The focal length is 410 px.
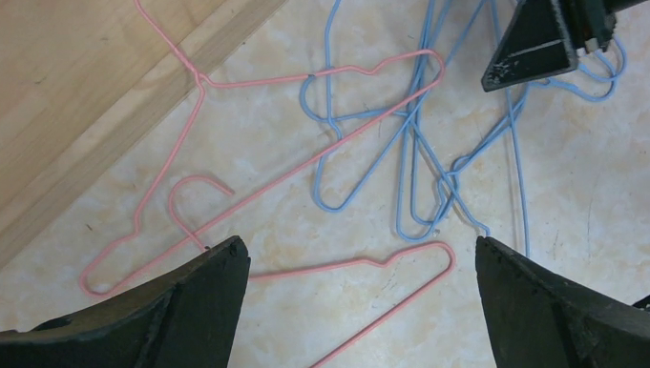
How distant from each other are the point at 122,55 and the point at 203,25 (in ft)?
0.332

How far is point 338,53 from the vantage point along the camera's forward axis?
42.7 centimetres

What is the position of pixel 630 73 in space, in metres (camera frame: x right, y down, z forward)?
(0.341, -0.124, 0.432)

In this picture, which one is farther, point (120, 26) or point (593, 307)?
point (120, 26)

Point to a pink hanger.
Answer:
[349,263]

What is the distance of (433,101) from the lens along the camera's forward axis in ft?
1.394

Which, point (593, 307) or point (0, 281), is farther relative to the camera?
point (0, 281)

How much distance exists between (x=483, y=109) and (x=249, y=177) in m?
0.252

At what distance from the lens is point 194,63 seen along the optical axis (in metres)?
0.386

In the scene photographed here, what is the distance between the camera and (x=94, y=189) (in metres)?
0.411

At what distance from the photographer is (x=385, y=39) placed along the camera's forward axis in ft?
1.410

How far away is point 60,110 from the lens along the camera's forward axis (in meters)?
0.411

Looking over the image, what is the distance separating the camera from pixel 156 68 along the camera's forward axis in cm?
36.8

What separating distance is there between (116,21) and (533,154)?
442 millimetres

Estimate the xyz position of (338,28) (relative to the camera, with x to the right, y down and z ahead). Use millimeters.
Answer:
(15, -161, 430)

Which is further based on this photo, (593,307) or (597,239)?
(597,239)

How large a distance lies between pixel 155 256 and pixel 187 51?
0.192 meters

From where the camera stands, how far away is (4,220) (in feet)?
1.161
